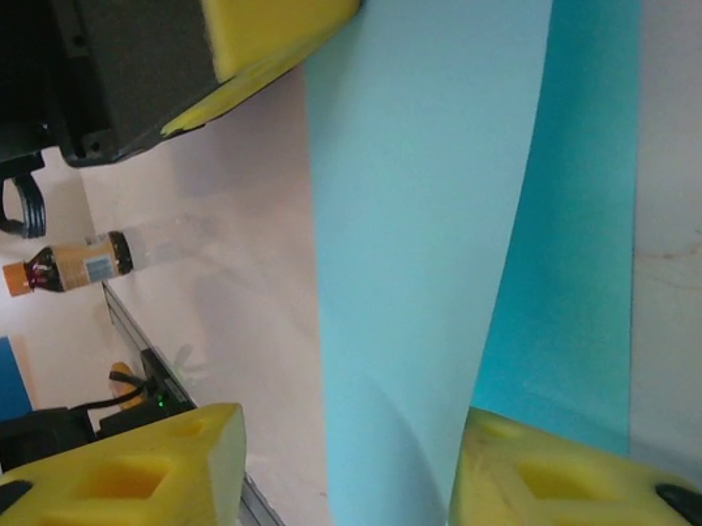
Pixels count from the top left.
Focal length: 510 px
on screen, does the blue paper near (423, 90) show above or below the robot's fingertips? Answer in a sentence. In the photo, the blue paper near (423, 90) is above the robot's fingertips.
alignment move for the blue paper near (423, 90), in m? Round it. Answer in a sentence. Along its own axes, the gripper should go toward the blue paper near (423, 90) by 0.02 m to the right and 0.05 m up.
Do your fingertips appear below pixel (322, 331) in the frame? Yes.
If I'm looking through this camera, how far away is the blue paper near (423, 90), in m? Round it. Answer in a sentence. The distance from the camera to the blue paper near (423, 90) is 0.12 m.
